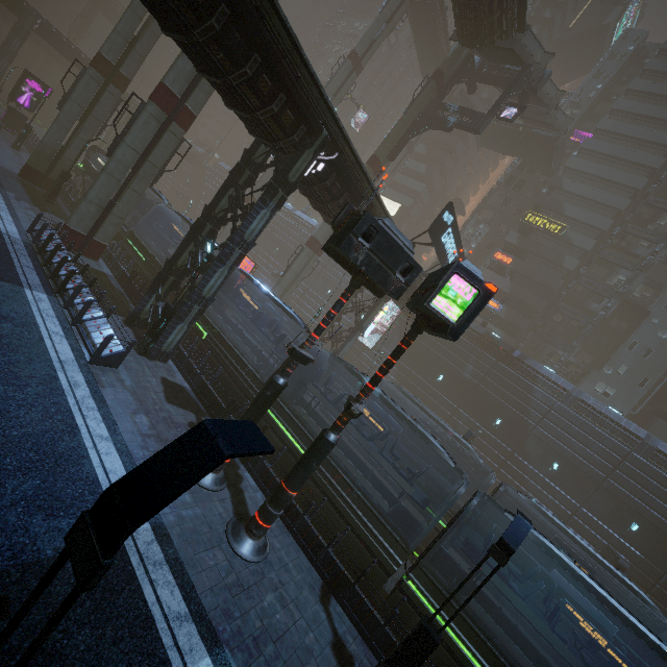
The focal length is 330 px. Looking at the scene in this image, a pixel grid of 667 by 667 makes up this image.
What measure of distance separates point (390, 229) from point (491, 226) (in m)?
45.1

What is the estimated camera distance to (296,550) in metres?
10.4

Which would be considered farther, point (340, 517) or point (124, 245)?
point (124, 245)

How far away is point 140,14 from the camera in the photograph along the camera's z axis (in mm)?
22453

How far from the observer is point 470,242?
159ft

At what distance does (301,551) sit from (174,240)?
19189 millimetres

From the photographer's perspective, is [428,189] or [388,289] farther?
[428,189]

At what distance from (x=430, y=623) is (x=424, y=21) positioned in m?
58.0

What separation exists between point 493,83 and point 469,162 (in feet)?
103

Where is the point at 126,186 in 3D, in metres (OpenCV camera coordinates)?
(-11.41, -8.13, 18.39)

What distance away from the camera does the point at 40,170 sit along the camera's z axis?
77.3 feet

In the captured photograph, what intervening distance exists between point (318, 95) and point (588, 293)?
1744 inches

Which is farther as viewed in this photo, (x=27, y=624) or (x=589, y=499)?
(x=589, y=499)

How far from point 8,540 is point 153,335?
8950mm

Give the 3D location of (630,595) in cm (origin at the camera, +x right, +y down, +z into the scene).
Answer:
(2212, 1955, 2488)

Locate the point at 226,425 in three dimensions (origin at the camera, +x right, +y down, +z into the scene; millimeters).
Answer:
(-811, 701, 2533)

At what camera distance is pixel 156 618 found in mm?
6402

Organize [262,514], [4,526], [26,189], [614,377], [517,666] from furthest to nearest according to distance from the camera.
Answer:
1. [614,377]
2. [26,189]
3. [517,666]
4. [262,514]
5. [4,526]

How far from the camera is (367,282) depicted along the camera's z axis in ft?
33.7

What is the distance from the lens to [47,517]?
6.63 metres

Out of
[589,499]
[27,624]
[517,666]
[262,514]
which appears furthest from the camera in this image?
[589,499]

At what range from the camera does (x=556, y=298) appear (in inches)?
1695

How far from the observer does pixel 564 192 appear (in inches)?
1706
